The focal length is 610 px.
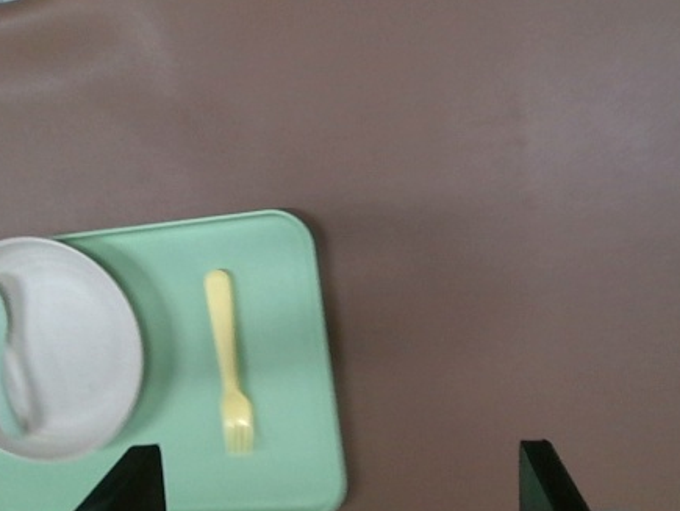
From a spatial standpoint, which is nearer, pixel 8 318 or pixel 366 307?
pixel 366 307

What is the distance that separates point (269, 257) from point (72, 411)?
23.4 centimetres

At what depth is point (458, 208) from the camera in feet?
1.566

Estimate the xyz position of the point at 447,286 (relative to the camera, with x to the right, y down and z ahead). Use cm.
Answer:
(8.8, 2.5, 48.7)

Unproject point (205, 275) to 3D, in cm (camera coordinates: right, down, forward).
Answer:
(-11.3, 1.7, 52.5)

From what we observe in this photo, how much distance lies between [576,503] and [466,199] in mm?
375

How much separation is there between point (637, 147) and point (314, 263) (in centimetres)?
26.9

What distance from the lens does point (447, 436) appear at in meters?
0.501

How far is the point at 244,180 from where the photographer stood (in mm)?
511

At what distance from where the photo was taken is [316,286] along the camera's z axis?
50.6 centimetres

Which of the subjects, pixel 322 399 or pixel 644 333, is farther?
pixel 322 399

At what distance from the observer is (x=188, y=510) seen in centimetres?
55.5

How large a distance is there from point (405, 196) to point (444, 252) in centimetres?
5.5

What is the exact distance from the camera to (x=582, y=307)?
0.466 m

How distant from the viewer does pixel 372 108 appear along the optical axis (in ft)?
1.582

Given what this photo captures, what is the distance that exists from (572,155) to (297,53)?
23.4 centimetres

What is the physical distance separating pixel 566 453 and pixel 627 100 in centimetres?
28.4

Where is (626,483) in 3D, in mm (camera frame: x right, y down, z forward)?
(230, 183, 475)

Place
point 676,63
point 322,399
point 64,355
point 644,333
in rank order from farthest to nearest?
point 64,355 > point 322,399 > point 644,333 > point 676,63

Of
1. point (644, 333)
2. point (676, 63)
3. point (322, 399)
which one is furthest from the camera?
point (322, 399)

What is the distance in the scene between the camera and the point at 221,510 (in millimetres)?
548

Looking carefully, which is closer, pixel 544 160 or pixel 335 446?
pixel 544 160

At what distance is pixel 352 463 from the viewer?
522mm
